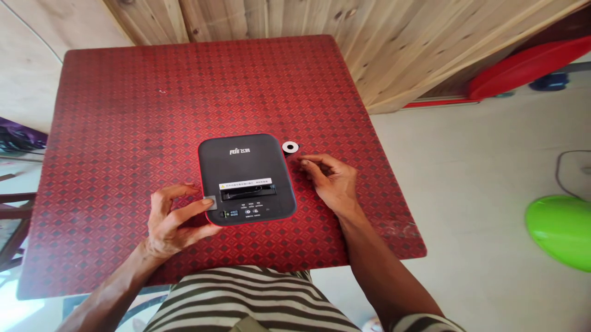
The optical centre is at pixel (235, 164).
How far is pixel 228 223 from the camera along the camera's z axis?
188 mm

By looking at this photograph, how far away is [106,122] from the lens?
13.13 inches

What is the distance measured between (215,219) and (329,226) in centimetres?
23.4

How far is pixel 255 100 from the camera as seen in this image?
13.81 inches

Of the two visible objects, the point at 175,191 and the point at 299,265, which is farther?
the point at 299,265

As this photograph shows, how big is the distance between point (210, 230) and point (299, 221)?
0.576ft

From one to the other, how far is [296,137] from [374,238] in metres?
0.262

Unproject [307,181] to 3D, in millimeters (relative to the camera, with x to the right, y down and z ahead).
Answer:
(147, 46, 301)

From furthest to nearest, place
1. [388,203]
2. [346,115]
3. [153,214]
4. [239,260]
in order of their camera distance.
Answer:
[346,115]
[388,203]
[239,260]
[153,214]

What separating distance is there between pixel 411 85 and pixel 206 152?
139.1 centimetres

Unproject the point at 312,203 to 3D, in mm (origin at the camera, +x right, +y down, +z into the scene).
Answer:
(154, 101, 294)

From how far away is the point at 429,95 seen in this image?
127.6 centimetres

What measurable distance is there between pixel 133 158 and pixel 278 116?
0.340 metres

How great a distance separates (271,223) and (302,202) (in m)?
0.082

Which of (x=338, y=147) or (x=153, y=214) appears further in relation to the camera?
(x=338, y=147)

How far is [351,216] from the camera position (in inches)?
9.32

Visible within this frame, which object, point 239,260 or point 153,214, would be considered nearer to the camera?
point 153,214

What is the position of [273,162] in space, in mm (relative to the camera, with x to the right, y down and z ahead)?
(54, -4, 207)

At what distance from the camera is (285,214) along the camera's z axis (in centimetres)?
19.1

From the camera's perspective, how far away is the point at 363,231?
0.232 metres

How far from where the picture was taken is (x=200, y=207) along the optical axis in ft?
0.598

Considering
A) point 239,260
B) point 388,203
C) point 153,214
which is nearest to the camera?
point 153,214

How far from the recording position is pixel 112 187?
11.67 inches
